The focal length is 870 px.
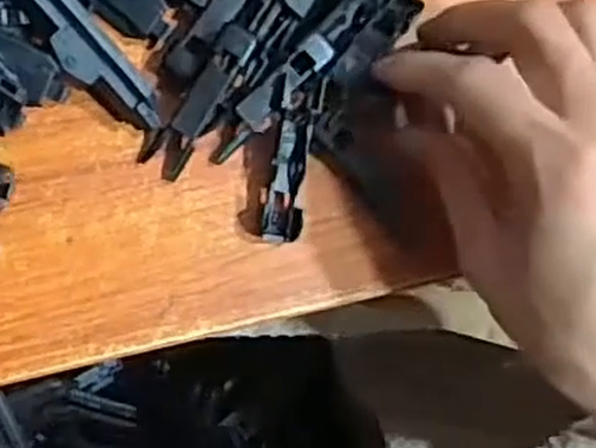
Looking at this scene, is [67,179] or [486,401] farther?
[486,401]

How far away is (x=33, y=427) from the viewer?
410 mm

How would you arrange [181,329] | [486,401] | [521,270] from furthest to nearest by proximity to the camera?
[486,401], [181,329], [521,270]

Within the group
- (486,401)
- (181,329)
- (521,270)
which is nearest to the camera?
(521,270)

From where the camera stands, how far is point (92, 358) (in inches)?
11.01

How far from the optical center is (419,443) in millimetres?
434

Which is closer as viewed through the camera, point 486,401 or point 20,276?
point 20,276

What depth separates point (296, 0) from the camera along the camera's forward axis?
29.8cm

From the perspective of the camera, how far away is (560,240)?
0.25 metres

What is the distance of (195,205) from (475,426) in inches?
7.84

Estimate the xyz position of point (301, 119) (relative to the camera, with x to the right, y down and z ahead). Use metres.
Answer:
(0.001, -0.035, 0.294)

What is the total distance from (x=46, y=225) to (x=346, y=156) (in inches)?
4.14

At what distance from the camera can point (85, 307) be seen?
280 mm

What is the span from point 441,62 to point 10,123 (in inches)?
5.18

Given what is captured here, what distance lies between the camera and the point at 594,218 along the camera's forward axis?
0.807 ft

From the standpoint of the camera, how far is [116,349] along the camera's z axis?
0.28 meters

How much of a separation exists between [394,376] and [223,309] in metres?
0.17

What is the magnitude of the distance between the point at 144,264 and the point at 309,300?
58 millimetres

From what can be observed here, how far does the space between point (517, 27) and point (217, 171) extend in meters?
0.10

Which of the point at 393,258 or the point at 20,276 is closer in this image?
the point at 20,276

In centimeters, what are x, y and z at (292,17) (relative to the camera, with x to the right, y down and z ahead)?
(-0.2, -7.0, 29.6)

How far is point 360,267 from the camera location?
1.004 feet

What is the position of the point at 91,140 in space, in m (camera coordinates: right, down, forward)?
(-0.070, -0.029, 0.289)
